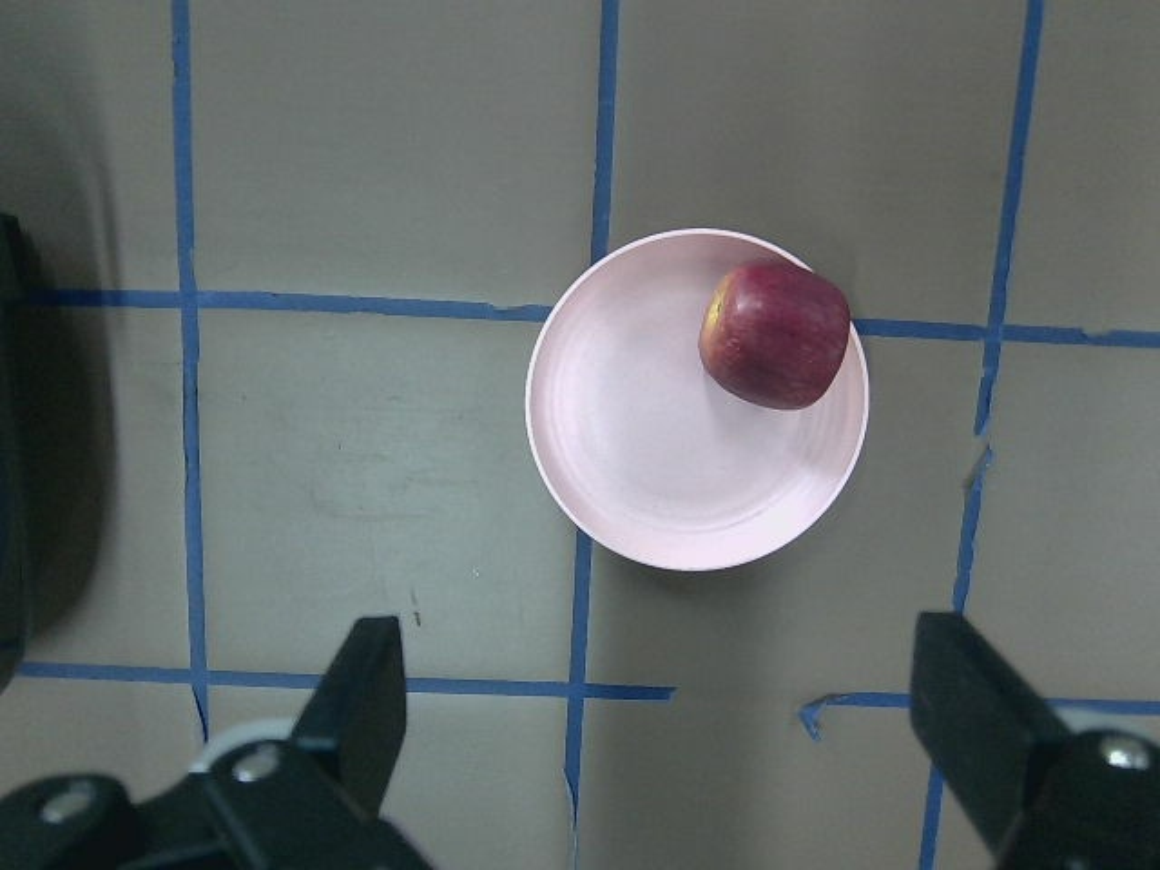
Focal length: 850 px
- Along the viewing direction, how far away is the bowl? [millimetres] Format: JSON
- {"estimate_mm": 513}
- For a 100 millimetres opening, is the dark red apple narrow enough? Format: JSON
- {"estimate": true}
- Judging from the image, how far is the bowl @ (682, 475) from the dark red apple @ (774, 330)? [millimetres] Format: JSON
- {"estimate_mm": 122}
